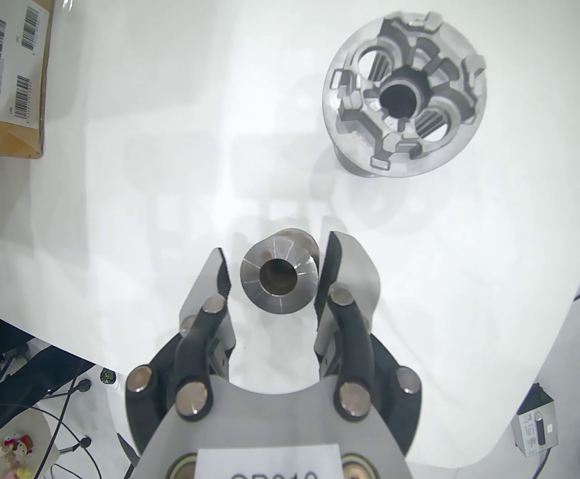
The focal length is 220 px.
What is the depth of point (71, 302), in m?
0.21
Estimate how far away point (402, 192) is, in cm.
13.2
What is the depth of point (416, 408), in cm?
6.2
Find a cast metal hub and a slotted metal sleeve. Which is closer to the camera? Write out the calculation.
Cast metal hub: at (404, 95), depth ≈ 7.7 cm
Slotted metal sleeve: at (253, 280), depth ≈ 10.5 cm
Compare the depths: 7.7 < 10.5
Closer: cast metal hub
